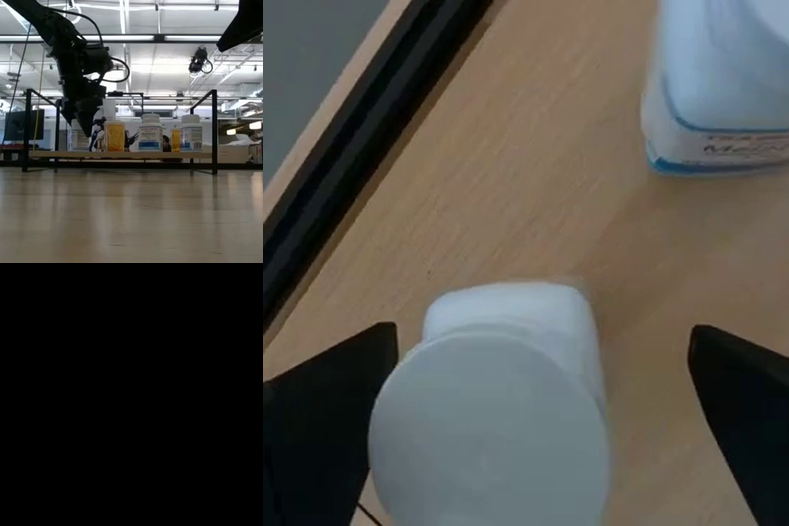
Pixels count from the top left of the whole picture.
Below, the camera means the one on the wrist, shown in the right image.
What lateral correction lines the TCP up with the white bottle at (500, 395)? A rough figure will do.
left: 1 centimetre

